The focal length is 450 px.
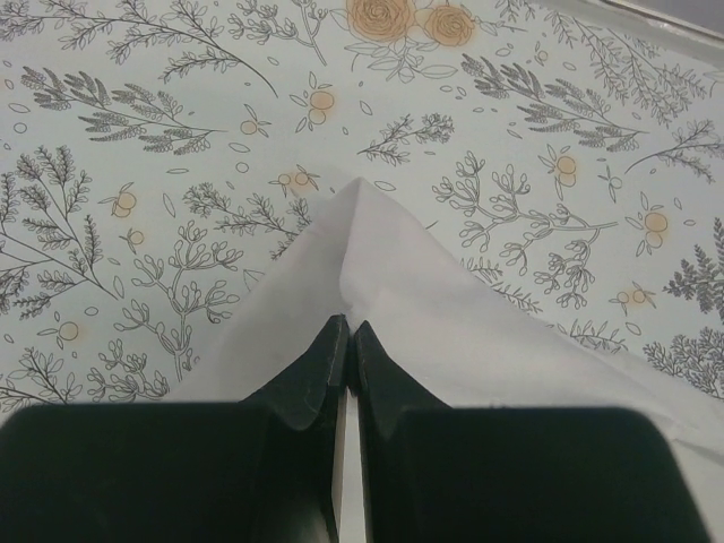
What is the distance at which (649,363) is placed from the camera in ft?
0.742

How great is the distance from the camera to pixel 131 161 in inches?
8.99

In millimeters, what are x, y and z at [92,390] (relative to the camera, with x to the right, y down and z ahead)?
(-124, 55, 208)

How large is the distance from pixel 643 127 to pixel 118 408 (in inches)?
11.73

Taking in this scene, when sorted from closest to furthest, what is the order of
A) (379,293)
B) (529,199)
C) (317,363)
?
(317,363) < (379,293) < (529,199)

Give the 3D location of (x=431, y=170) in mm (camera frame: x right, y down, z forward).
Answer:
(42, -56, 237)

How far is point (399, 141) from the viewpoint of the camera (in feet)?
0.783

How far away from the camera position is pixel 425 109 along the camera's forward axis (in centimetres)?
24.3

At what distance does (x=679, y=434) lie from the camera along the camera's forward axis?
0.716 ft

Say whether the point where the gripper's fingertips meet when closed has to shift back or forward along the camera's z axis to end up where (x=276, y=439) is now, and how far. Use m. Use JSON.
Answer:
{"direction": "back", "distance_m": 0.113}

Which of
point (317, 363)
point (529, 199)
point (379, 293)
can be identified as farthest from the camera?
point (529, 199)

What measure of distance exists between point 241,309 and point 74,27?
0.182 meters

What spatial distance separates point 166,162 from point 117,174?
0.026 metres

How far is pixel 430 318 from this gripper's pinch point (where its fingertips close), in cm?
8.1

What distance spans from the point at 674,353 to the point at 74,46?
358 millimetres

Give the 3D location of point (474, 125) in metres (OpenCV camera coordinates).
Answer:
(0.067, -0.083, 0.243)

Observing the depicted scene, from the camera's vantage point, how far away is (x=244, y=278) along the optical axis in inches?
8.71

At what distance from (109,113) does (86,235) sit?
6.7 centimetres

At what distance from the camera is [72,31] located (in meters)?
0.239

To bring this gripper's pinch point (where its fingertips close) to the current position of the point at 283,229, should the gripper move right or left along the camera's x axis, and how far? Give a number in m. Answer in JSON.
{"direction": "left", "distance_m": 0.034}

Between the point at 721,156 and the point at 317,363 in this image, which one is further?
the point at 721,156

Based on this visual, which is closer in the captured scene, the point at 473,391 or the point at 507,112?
the point at 473,391

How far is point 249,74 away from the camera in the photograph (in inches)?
9.46

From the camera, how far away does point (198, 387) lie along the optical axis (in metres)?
0.211

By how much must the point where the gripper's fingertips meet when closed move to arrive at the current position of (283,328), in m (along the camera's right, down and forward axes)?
(-0.033, 0.008, 0.068)

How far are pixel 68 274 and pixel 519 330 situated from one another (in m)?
0.230
